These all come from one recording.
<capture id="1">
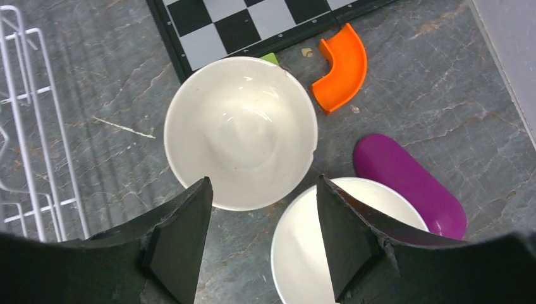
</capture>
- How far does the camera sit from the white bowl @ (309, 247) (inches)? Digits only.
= 9.8
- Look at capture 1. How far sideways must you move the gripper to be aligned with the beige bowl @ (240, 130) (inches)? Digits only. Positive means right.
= -0.9
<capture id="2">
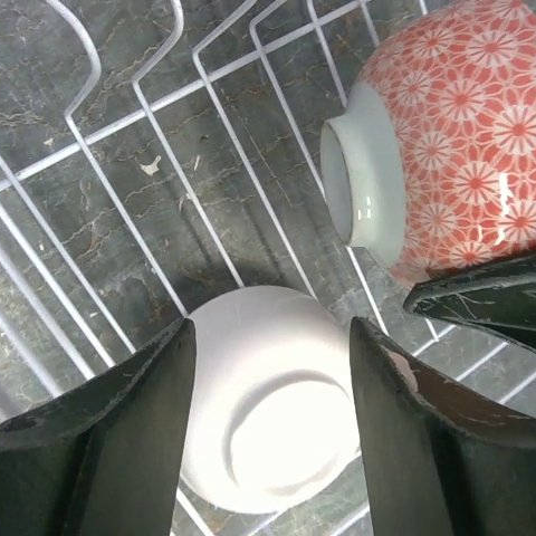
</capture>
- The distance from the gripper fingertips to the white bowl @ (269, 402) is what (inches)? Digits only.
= 2.2
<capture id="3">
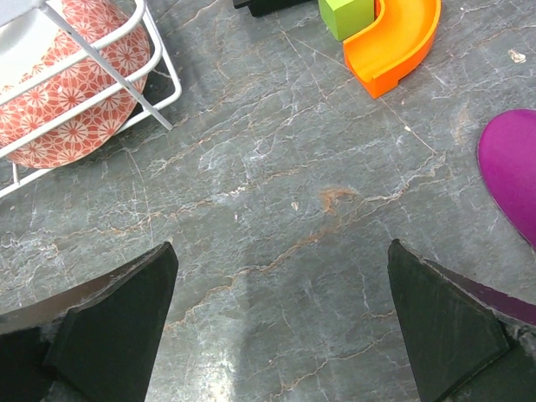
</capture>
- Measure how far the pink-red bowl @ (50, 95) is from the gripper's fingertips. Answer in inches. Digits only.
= 5.6
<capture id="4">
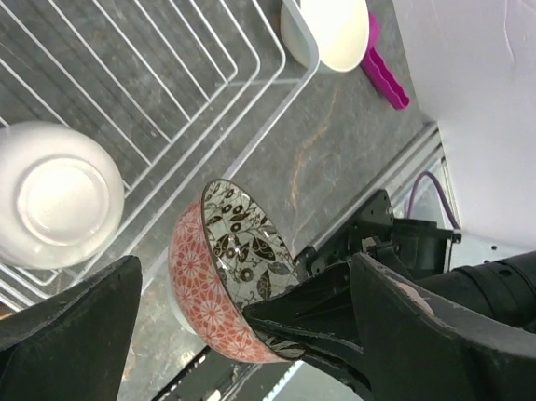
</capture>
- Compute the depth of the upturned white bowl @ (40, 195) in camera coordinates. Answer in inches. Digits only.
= 10.0
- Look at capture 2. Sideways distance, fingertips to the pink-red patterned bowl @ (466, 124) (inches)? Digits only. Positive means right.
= +2.2
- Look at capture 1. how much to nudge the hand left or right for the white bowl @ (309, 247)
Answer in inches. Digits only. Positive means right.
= +1.6
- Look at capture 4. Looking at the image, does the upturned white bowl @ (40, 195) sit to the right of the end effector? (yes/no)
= No
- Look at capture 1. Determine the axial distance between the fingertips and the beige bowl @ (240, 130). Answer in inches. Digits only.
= 3.9
